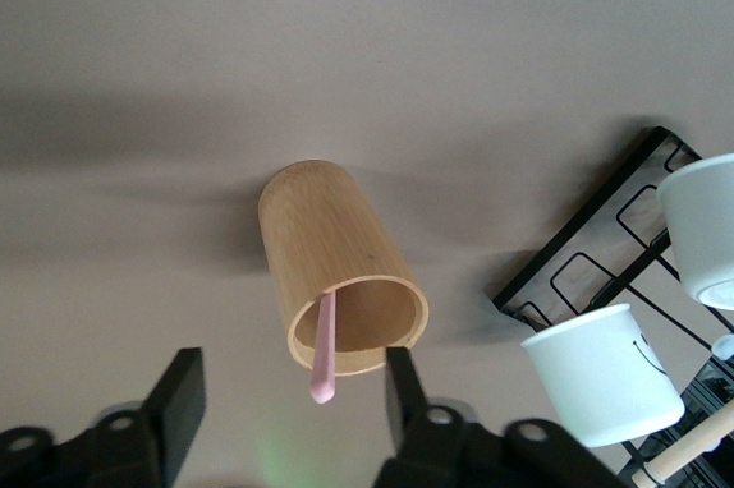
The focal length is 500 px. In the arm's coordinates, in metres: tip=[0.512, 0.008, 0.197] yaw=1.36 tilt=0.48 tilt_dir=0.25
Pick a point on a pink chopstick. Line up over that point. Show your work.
Pink chopstick: pixel (325, 349)
Going straight down, the gripper lands at: (239, 123)
Offset right in the image ~ 0.015 m
Offset up in the image ~ -0.024 m
Image right, in the arm's axes = (cos(yaw), sin(yaw)) = (cos(1.36), sin(1.36)) = (0.209, 0.978)
Image up, in the arm's axes = (-sin(yaw), cos(yaw)) = (-0.978, 0.209)
Move = offset right * image right + offset up * image up = 0.015 * (0.209, 0.978) + (-0.024) * (-0.978, 0.209) = (0.027, 0.010) m
New position = tip + move = (0.512, 0.008) + (0.027, 0.010) = (0.539, 0.018) m
Distance to move = sqrt(0.027**2 + 0.010**2) = 0.029 m
Lined up to begin with (within 0.02 m)? 0.029 >= 0.02, so no
